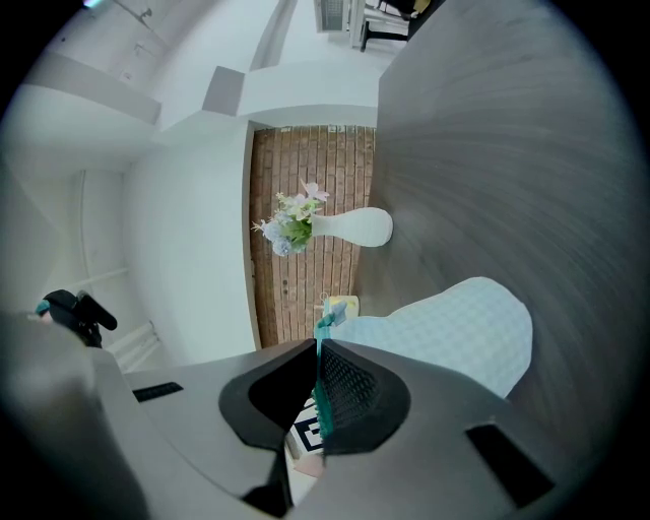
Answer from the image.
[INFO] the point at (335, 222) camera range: 14.7 inches
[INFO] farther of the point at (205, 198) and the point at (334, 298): the point at (205, 198)
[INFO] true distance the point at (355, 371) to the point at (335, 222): 13.5 inches
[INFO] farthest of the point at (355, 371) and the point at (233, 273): the point at (233, 273)
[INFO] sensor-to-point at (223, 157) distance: 29.9 inches
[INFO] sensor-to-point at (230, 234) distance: 33.9 inches
